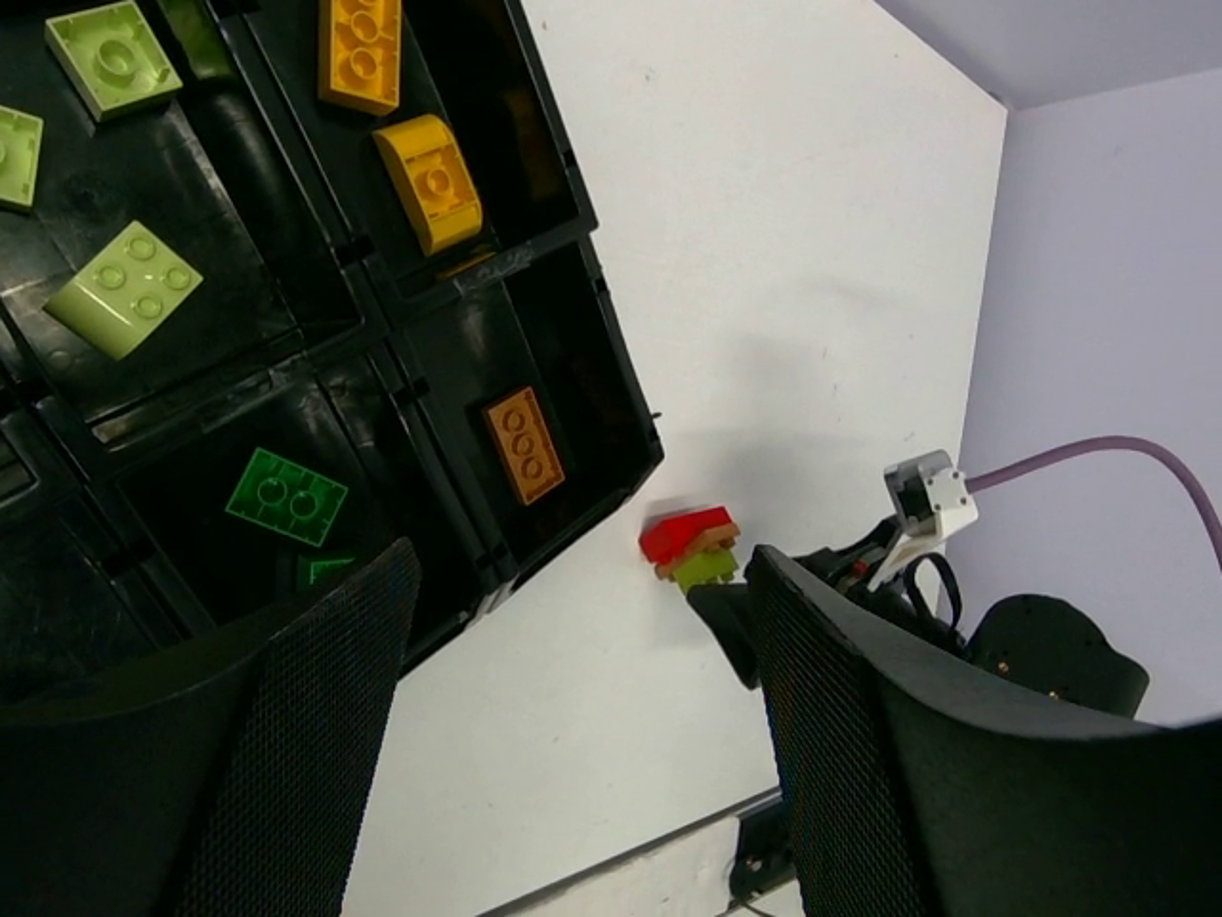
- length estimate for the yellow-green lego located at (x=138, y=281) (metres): 0.05
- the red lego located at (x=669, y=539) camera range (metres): 0.52
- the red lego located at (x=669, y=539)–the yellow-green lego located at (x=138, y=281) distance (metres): 0.34
